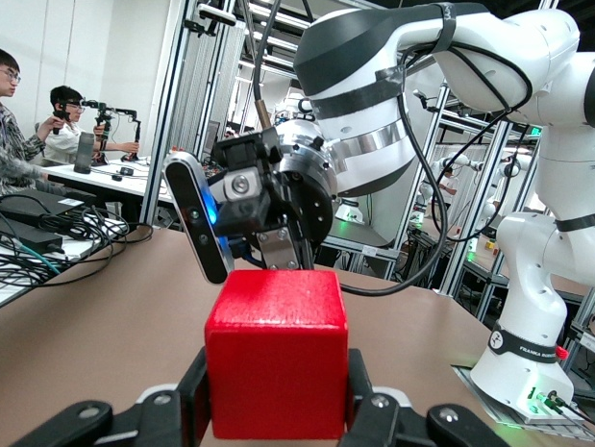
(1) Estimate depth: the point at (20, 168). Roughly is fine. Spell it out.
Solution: Eighty inches
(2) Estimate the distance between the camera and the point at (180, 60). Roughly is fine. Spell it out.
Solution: Forty-six inches
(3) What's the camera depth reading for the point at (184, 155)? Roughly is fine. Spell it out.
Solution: Nine inches
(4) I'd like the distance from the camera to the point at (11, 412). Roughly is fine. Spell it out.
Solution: Nineteen inches
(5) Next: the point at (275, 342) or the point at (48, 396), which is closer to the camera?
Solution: The point at (275, 342)
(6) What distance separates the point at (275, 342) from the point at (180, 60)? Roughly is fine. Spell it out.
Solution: Forty-nine inches
